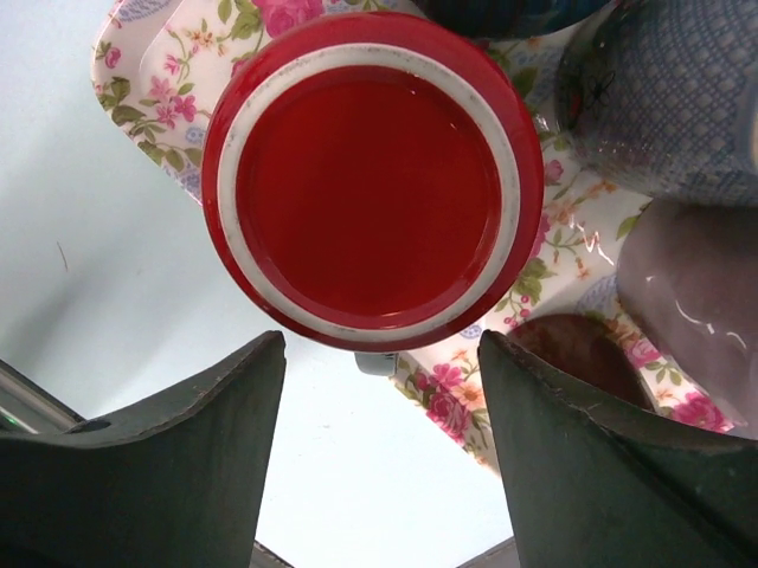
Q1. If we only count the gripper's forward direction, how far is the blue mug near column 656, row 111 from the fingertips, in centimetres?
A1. 2.5 cm ahead.

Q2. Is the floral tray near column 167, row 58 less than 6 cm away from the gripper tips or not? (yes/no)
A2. no

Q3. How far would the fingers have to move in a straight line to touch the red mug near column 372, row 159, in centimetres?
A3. Roughly 6.3 cm.

